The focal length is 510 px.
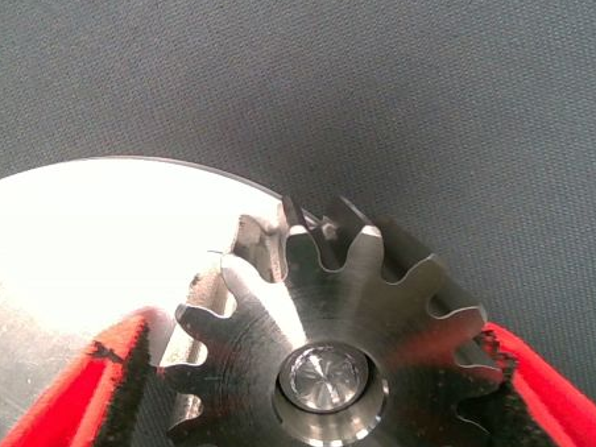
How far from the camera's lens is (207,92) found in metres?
0.10

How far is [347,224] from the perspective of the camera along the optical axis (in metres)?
0.08

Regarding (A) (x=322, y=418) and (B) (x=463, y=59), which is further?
(B) (x=463, y=59)

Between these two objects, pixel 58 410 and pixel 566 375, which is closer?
pixel 58 410

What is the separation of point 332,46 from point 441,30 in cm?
2.3

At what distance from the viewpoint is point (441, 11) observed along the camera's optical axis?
0.347 feet

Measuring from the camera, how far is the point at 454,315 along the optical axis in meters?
0.07

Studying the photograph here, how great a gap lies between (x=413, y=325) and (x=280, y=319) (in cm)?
1.9

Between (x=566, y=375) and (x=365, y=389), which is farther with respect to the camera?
(x=566, y=375)

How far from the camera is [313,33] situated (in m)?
0.10

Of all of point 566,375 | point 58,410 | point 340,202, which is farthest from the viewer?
point 566,375

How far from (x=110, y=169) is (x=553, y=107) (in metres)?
0.10

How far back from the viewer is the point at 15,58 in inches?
3.88

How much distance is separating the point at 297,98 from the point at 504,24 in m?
0.05

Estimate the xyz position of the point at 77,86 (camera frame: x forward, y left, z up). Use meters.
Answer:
(0.101, 0.046, 0.029)

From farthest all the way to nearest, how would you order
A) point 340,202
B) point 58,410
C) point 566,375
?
point 566,375 > point 340,202 > point 58,410

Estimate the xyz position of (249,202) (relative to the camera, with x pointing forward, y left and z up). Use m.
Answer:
(0.103, 0.010, 0.004)

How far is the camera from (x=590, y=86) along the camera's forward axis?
112 mm

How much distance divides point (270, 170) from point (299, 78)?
0.02 metres

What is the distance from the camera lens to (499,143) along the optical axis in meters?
0.11

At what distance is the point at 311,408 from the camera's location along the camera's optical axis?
0.08 metres

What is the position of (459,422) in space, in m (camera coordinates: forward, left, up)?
(0.080, -0.024, -0.030)

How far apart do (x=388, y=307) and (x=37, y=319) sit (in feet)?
0.24
